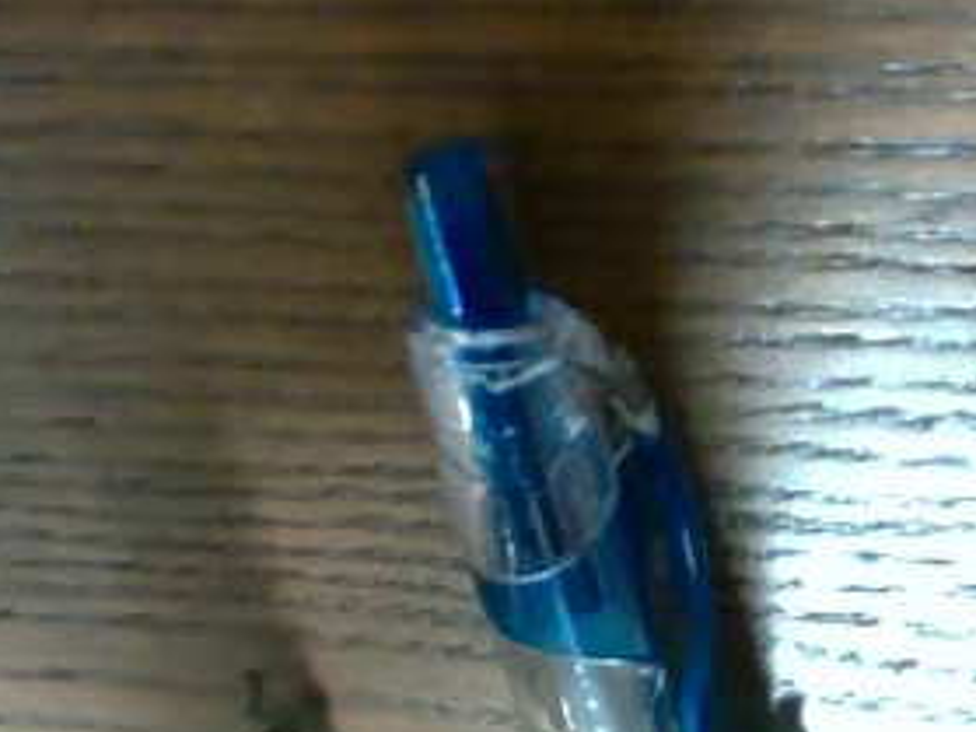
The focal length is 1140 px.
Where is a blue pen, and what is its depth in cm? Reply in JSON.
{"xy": [561, 467], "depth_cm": 7.7}
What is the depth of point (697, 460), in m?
0.08
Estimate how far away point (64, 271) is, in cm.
7.8
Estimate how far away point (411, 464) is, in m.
0.09
